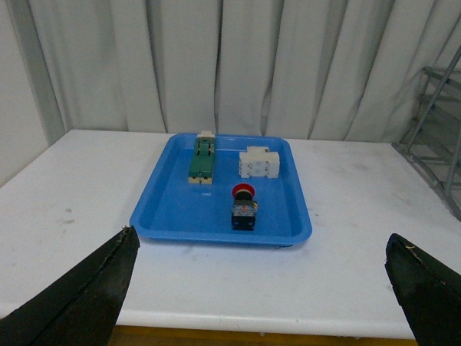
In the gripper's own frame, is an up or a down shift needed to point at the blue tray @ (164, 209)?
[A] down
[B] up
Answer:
A
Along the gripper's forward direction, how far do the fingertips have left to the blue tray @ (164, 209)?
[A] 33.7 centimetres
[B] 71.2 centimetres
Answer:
A
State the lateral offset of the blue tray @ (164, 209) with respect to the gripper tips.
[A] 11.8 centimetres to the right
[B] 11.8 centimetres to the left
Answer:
B
